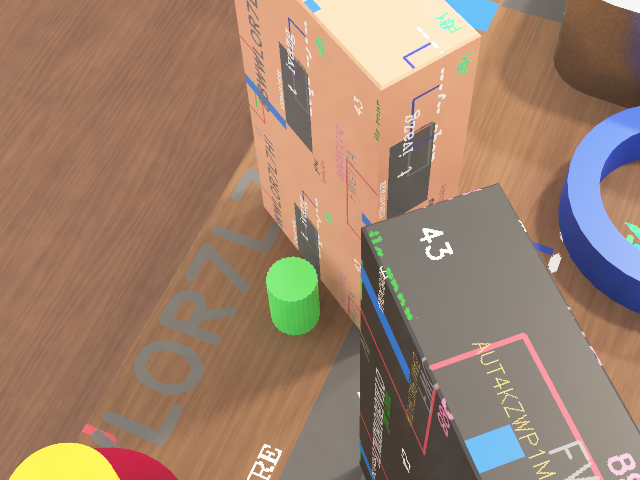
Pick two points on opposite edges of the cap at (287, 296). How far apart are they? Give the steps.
True span ≈ 2.1 cm
Endpoints: (268, 298), (318, 294)
Span in pixels = √((318 − 268)² + (298 − 294)²) = 50 px
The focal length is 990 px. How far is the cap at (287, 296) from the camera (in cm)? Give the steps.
Depth = focal length × true span ÷ span in pixels = 990 × 2.1 ÷ 50 = 41.6 cm
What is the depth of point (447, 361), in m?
0.229
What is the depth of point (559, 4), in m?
0.534
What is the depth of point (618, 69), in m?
0.477
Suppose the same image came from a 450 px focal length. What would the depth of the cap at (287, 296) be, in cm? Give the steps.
Depth = focal length × true span ÷ span in pixels = 450 × 2.1 ÷ 50 = 18.9 cm
